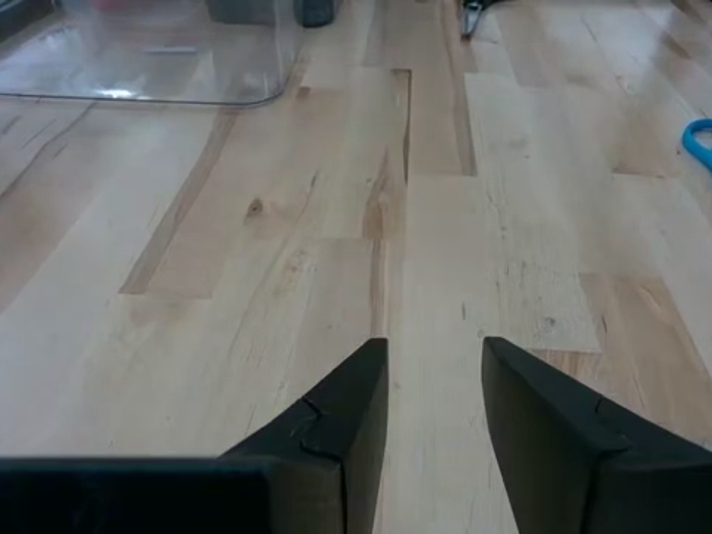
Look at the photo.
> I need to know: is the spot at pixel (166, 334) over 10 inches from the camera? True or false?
false
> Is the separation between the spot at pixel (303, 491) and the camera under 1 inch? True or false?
false
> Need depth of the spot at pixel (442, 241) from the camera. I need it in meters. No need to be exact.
0.25 meters
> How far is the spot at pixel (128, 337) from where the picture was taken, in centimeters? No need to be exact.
21 centimeters
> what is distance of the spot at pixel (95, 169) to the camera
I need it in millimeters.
298 millimeters
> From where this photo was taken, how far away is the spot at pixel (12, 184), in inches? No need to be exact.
11 inches
